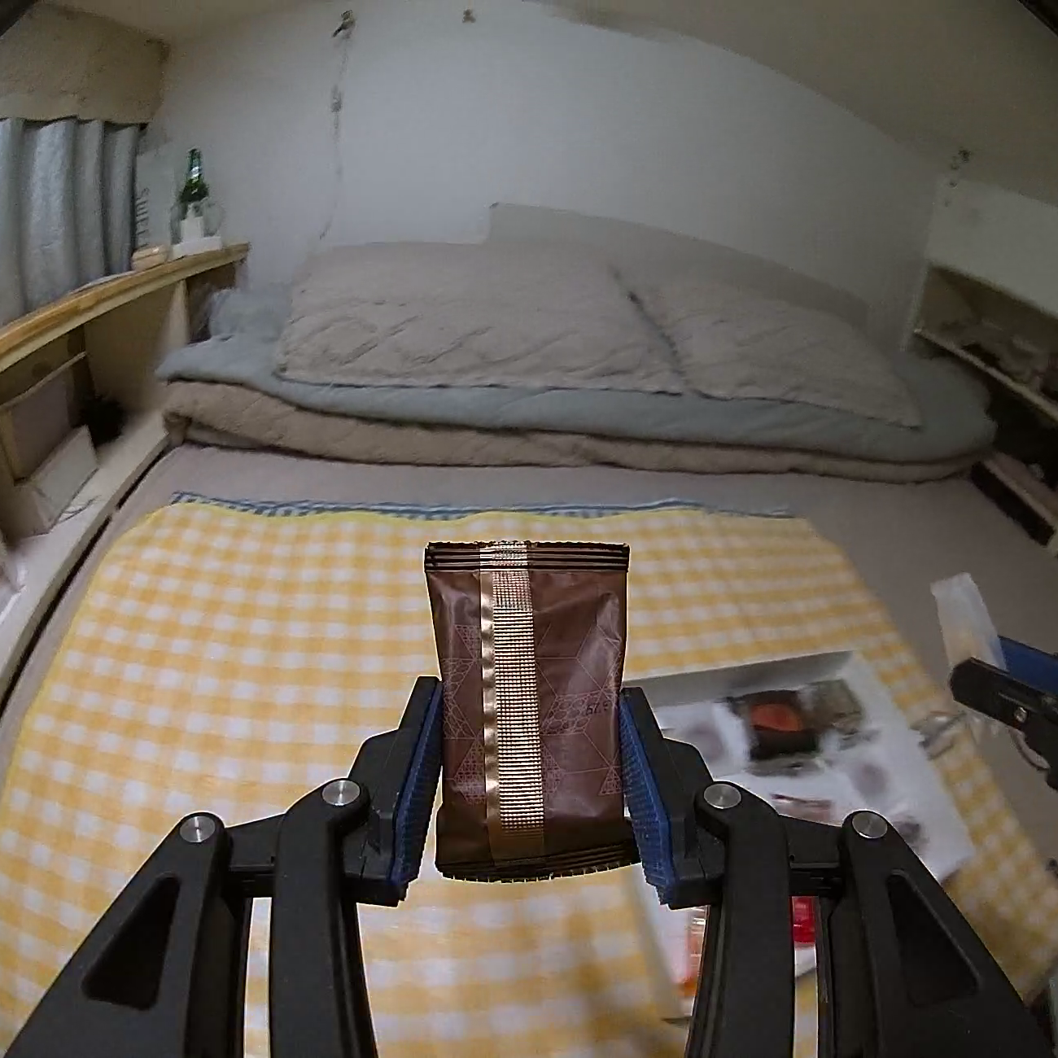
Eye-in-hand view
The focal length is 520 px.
[INFO] Euclidean the brown snack packet at (530, 622)–the yellow checked cloth at (232, 655): 418 mm.
[INFO] depth reading for the brown snack packet: 103 mm.
[INFO] the brown snack packet width estimate: 35 mm.
[INFO] depth to the yellow checked cloth: 416 mm.
